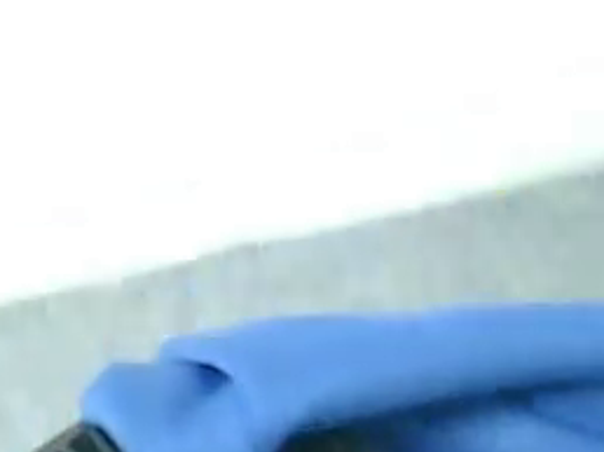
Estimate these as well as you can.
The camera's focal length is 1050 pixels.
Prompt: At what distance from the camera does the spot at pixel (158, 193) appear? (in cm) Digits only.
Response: 59.4

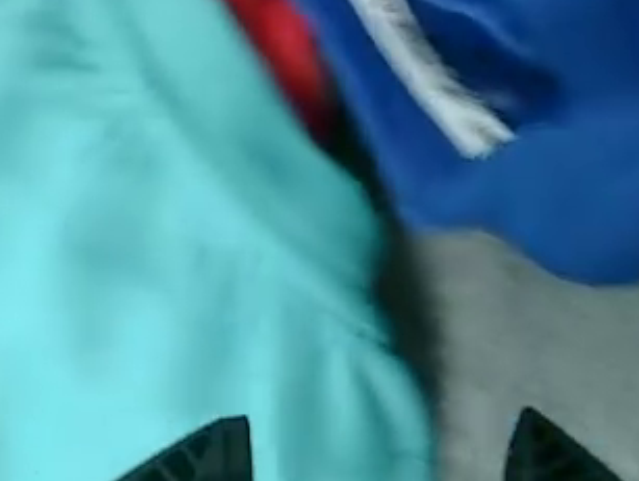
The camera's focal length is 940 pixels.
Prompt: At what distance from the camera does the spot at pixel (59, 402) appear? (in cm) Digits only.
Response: 18.9

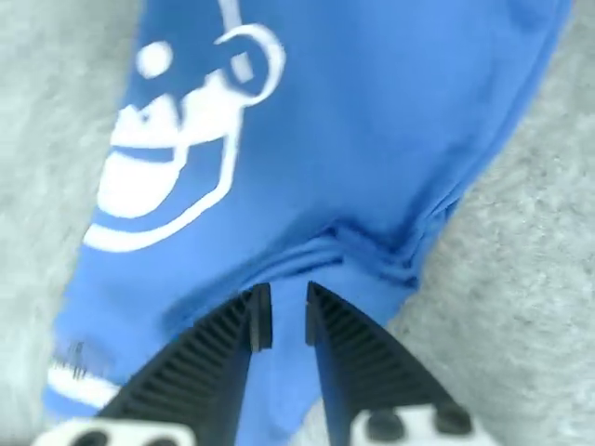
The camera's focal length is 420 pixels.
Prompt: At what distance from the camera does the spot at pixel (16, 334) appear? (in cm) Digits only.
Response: 21.4

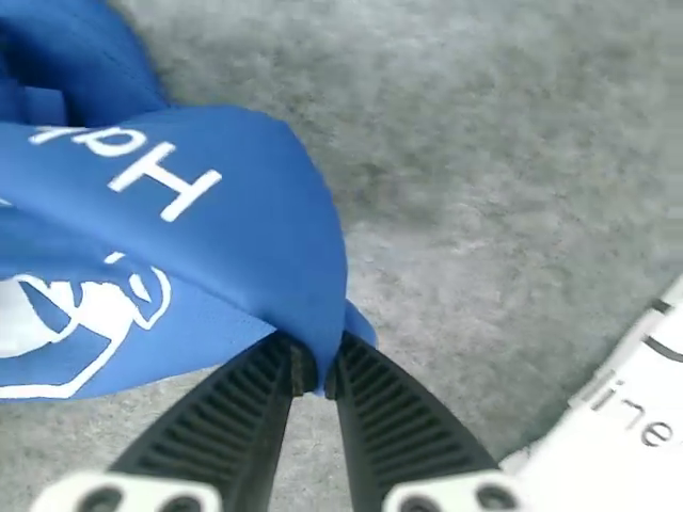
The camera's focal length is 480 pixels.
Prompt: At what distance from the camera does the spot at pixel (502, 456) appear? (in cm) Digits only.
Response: 24.0

